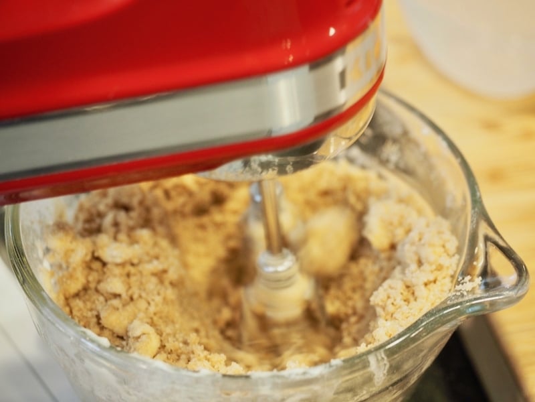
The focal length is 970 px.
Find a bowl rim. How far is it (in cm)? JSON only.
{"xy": [390, 346], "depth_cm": 40.9}
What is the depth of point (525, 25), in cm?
60.5
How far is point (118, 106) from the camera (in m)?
0.36
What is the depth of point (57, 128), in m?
0.36
